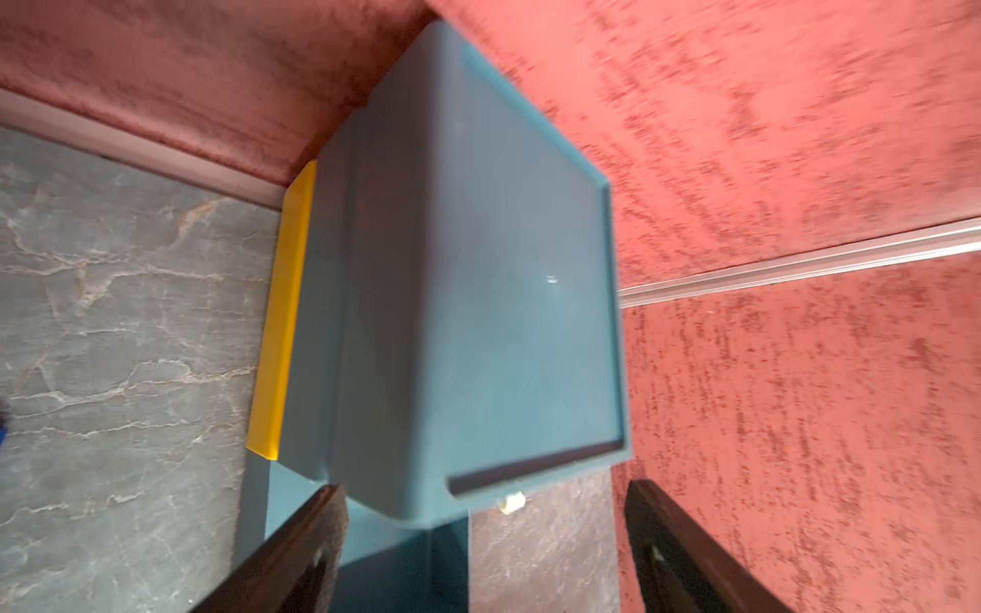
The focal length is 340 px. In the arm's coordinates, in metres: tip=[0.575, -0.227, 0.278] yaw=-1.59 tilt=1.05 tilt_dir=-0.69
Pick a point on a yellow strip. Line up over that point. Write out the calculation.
Yellow strip: pixel (294, 222)
Going straight down, the gripper lands at: (392, 476)
Gap right in the image ≈ -0.003 m
Gap up in the image ≈ 0.151 m
Image right, in the arm's axes = (cos(yaw), sin(yaw)) = (cos(-1.59), sin(-1.59)) = (-0.019, -1.000)
Image up, in the arm's axes = (-sin(yaw), cos(yaw)) = (1.000, -0.019)
Move = gap right * image right + gap up * image up = -0.003 * (-0.019, -1.000) + 0.151 * (1.000, -0.019) = (0.151, 0.000) m
Target = tip + move = (0.575, -0.227) + (0.151, 0.000) = (0.726, -0.227) m
Distance to move = sqrt(0.151^2 + 0.000^2) = 0.151 m
Lined up before the move (within 0.02 m)? 0.151 >= 0.02, so no
